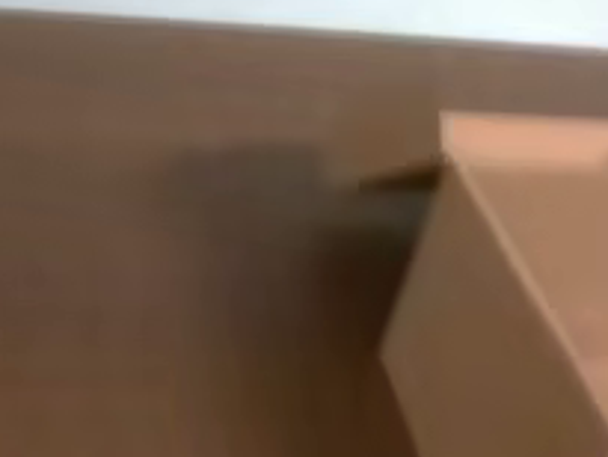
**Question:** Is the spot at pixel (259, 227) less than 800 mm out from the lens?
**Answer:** Yes.

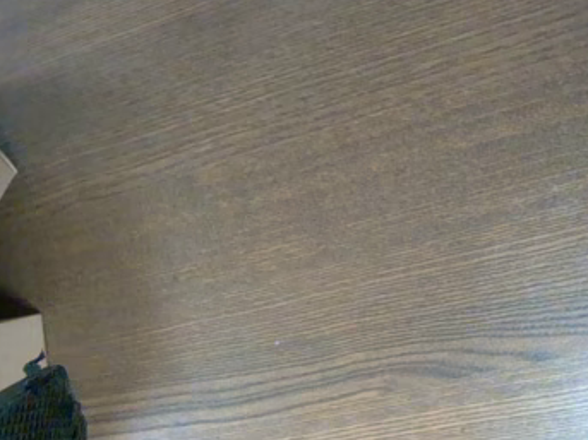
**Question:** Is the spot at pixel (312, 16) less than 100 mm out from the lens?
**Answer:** No.

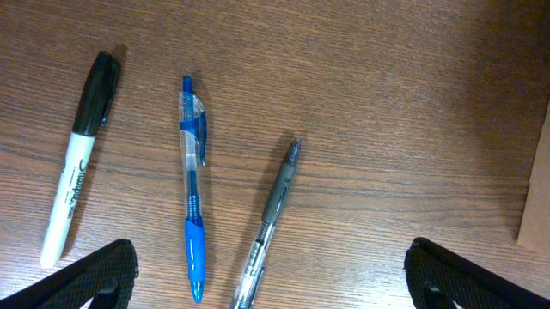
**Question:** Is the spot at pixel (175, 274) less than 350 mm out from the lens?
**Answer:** Yes.

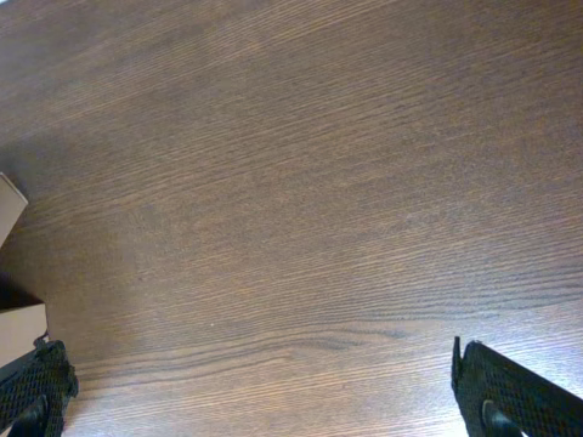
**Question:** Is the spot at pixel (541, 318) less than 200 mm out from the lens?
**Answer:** No.

